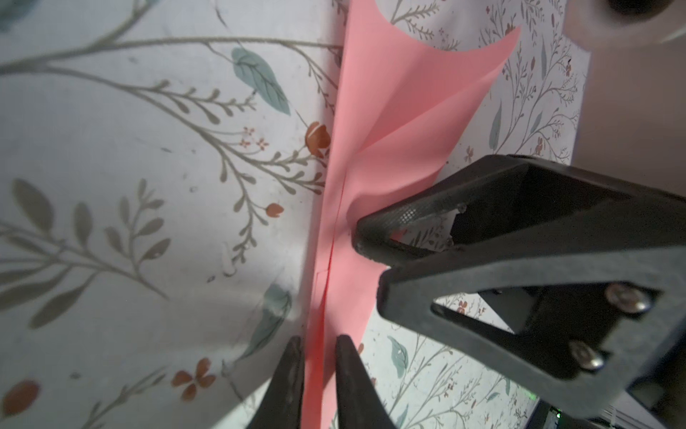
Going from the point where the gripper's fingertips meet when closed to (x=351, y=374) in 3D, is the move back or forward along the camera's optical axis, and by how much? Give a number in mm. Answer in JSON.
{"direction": "back", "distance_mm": 23}

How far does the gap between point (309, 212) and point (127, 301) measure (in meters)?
0.06

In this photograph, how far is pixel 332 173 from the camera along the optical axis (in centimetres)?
9.6

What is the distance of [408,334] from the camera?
14.2 centimetres

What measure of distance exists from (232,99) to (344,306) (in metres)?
0.09

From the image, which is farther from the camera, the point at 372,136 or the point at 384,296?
the point at 372,136

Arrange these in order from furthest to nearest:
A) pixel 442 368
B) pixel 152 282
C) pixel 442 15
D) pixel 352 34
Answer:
pixel 442 368, pixel 442 15, pixel 352 34, pixel 152 282

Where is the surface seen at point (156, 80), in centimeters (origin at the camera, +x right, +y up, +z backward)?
(-4.4, 3.3, -6.4)

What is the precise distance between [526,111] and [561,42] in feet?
0.29

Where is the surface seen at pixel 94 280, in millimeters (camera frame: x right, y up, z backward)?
(-59, -17, -62)

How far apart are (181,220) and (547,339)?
12.7cm

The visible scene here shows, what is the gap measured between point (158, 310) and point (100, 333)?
0.01 meters

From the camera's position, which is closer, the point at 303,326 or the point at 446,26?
the point at 303,326

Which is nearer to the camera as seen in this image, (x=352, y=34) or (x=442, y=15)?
(x=352, y=34)

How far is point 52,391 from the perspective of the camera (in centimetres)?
6.0

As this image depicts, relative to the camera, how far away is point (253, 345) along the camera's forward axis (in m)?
0.09

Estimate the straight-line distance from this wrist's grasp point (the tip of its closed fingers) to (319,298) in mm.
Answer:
18

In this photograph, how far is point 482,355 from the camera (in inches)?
3.12

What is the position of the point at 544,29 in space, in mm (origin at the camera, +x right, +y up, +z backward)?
(181, 139, -196)

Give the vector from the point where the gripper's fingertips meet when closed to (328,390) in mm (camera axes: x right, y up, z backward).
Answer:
(3, -23, -13)

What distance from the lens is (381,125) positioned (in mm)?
108

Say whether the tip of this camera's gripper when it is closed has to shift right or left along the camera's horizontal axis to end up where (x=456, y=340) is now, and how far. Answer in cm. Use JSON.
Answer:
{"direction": "right", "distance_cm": 4.5}

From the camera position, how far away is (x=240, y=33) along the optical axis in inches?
2.91

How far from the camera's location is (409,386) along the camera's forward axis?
0.15m

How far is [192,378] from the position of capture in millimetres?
78

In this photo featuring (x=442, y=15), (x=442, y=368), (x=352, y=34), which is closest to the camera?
(x=352, y=34)

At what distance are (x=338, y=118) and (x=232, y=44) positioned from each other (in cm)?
4.2
